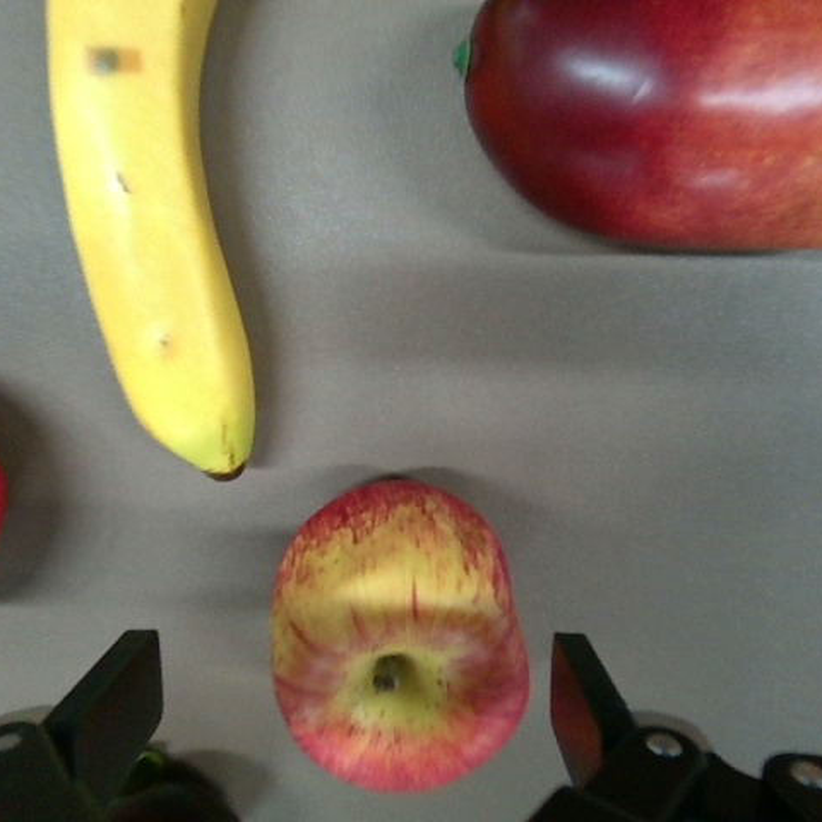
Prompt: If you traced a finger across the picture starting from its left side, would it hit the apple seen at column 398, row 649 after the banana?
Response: yes

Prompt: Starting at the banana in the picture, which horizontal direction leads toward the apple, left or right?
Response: right

